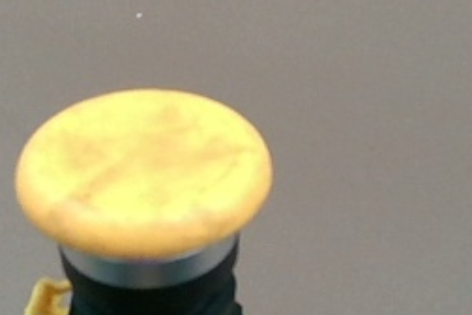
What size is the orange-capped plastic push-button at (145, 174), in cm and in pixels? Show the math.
Physical span ≈ 3.7 cm
Opposite edges: (15, 174), (270, 174)
Span in pixels = 270 − 15 = 255 px
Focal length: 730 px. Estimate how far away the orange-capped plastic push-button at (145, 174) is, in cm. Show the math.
Distance from the camera = focal length × physical span / span in pixels = 730 × 3.7 / 255 = 10.6 cm
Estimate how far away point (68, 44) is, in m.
0.307
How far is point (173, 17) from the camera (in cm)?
32.1
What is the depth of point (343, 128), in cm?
27.0
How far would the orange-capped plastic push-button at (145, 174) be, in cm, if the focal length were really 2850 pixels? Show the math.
Distance from the camera = focal length × physical span / span in pixels = 2850 × 3.7 / 255 = 41.4 cm
